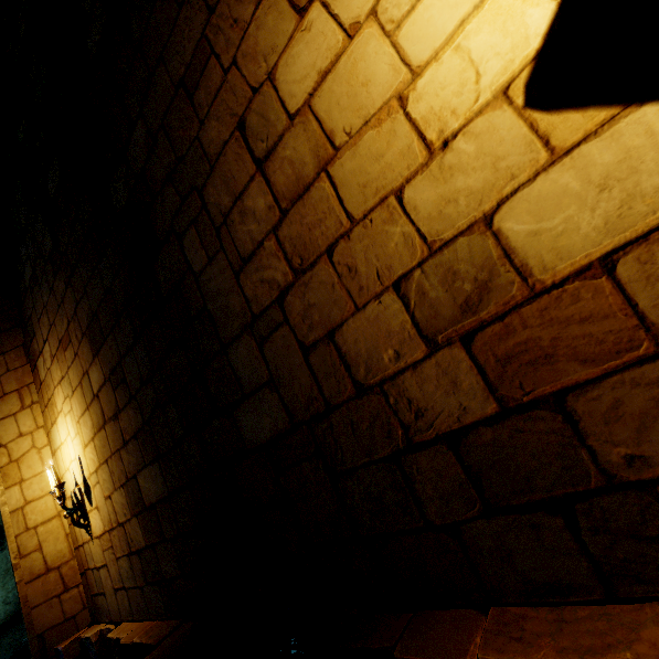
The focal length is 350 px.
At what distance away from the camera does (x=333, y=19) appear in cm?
160

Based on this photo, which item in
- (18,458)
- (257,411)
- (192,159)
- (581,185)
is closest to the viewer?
(581,185)

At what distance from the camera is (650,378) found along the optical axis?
106 cm

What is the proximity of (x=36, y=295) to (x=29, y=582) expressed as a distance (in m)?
3.98

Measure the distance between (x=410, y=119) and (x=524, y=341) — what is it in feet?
3.17

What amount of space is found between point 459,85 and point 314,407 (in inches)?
60.6

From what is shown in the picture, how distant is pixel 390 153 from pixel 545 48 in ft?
1.90

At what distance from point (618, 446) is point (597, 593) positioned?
0.51 metres

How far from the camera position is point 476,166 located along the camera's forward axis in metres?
1.29

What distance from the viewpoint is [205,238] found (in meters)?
2.35

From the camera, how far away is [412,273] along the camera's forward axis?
1480 mm

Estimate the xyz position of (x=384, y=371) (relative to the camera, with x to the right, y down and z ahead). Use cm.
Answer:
(25, 19, 160)

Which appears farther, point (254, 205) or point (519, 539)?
point (254, 205)

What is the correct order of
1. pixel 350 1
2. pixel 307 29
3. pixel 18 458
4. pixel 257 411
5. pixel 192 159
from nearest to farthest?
pixel 350 1
pixel 307 29
pixel 257 411
pixel 192 159
pixel 18 458

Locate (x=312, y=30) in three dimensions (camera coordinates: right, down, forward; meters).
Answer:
(-0.08, -1.41, 1.67)

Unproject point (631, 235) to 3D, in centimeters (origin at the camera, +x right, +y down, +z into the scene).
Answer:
(89, -27, 106)

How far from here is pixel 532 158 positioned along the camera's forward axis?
1.19 metres

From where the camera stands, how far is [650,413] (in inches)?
42.1

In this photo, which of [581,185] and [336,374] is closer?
[581,185]

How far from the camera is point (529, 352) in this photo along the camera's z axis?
49.0 inches

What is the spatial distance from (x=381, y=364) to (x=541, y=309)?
2.18ft

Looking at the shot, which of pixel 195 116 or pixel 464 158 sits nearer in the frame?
pixel 464 158

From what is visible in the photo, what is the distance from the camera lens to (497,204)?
1.26 m
